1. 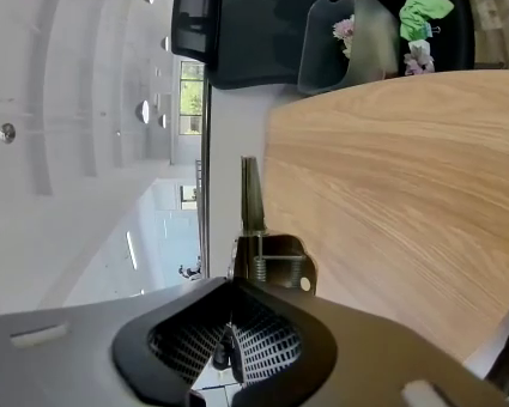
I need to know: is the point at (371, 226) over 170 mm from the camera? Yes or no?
Yes.

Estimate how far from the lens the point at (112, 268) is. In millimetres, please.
4268 mm.

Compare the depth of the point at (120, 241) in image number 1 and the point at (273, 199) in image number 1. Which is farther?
The point at (120, 241) in image number 1.

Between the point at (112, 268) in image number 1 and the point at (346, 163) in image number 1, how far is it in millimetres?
6206 mm.

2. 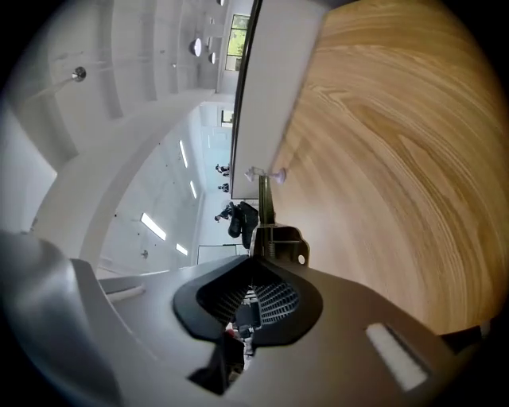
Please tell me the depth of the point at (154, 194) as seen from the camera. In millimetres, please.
3585 mm.

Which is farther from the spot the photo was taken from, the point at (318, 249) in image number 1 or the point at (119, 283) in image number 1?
The point at (119, 283) in image number 1.

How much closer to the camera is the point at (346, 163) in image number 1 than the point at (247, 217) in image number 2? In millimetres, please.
854 mm.

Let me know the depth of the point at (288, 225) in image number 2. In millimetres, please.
531 mm.

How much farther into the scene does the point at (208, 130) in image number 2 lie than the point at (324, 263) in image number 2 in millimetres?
4527 mm.

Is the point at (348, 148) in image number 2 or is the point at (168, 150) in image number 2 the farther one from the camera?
The point at (168, 150) in image number 2.

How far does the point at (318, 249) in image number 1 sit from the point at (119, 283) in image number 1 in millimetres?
6526 mm.

